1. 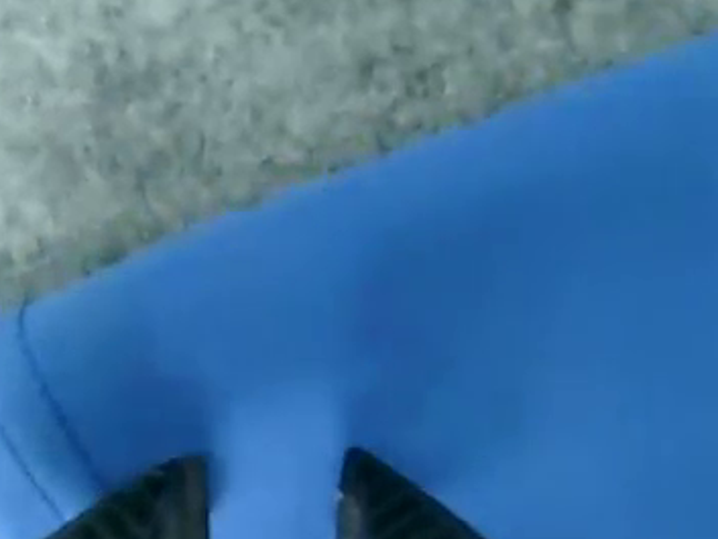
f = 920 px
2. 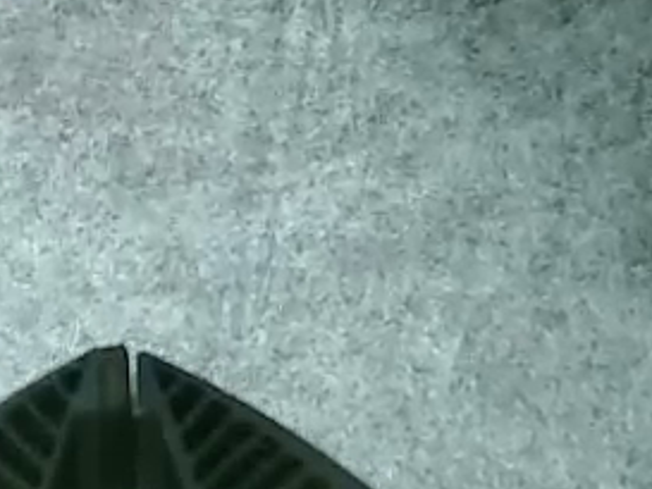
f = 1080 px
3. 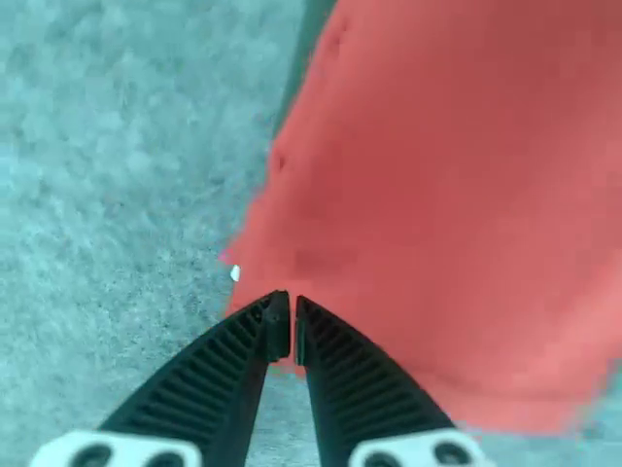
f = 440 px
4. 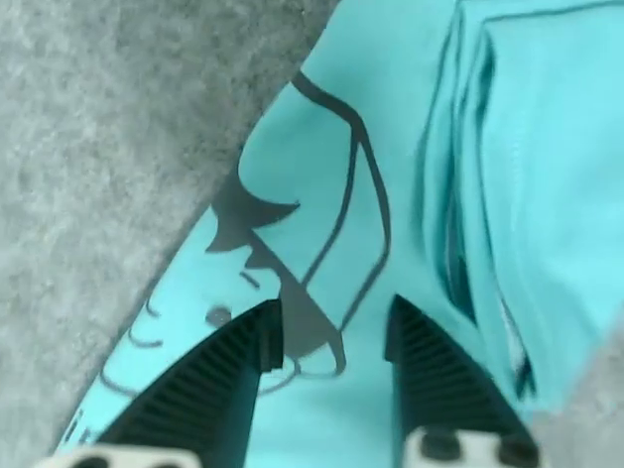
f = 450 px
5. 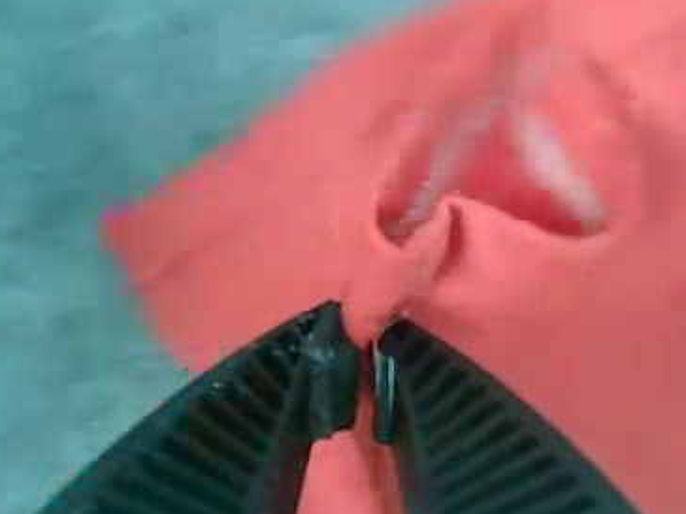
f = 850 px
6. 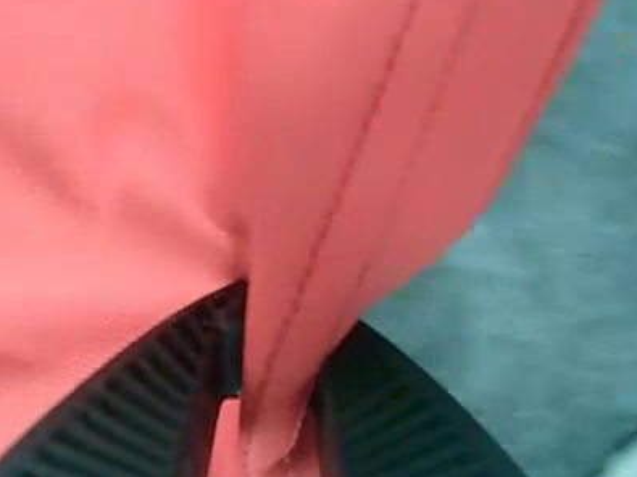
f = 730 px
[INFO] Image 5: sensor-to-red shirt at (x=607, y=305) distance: 0.179 metres
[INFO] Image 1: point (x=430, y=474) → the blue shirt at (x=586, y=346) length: 0.026 metres
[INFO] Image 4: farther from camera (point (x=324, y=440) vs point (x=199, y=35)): point (x=324, y=440)
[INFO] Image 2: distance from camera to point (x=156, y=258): 0.245 metres
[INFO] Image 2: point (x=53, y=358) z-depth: 0.250 metres
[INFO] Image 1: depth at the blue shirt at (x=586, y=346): 0.123 metres
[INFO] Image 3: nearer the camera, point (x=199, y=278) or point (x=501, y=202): point (x=501, y=202)
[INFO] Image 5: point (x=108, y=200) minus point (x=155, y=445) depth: 0.084 metres
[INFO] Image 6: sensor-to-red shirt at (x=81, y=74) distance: 0.117 metres
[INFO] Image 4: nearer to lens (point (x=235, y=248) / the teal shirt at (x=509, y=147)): the teal shirt at (x=509, y=147)
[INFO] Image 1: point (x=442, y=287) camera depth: 0.119 metres
